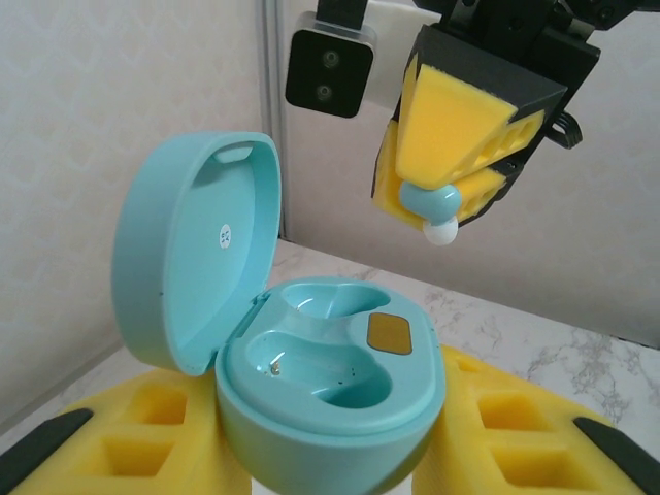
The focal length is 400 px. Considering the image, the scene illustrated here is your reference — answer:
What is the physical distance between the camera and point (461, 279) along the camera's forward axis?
2.441ft

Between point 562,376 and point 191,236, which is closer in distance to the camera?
point 191,236

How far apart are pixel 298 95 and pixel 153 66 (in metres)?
0.402

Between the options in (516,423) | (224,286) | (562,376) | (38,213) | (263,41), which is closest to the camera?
(516,423)

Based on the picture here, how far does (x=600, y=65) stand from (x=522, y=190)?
0.626 ft

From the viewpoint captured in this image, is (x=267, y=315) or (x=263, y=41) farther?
(x=263, y=41)

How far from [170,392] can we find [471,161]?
11.4cm

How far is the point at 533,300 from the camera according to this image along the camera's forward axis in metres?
0.696

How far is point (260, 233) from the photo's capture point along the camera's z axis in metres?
0.102

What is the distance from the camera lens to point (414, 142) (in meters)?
0.132

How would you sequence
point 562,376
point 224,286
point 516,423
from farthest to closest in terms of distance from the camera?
point 562,376 → point 224,286 → point 516,423

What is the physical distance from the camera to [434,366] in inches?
2.69

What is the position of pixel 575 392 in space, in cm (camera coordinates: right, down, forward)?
(31.4, 18.4, 50.4)

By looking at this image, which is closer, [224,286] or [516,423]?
[516,423]

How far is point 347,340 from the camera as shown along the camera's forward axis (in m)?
0.074

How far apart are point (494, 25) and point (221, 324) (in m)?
0.157

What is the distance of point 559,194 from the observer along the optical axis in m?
0.607

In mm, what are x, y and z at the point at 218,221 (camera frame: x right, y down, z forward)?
(-23, -5, 83)

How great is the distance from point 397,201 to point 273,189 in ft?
0.200

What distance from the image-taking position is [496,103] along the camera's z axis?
0.415 feet

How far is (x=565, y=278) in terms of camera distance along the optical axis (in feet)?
2.150

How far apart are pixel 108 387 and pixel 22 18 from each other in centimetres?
40.8

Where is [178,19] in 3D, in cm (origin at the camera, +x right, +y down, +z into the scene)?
(-19.9, -30.4, 53.2)
